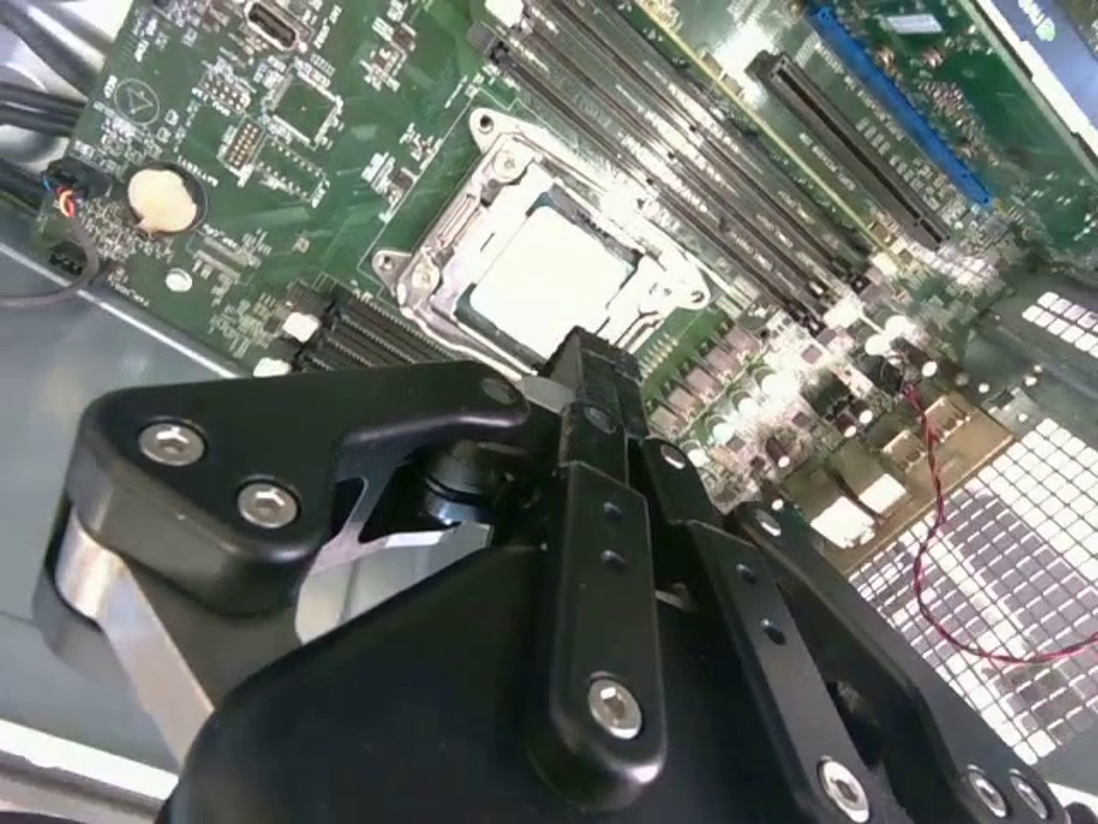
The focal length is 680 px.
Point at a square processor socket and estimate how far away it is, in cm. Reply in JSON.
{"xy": [555, 278], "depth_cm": 23.2}
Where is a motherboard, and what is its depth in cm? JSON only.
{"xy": [779, 196], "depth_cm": 23.1}
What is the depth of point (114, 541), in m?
0.07
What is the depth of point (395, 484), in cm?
11.0
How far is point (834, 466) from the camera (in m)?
0.28
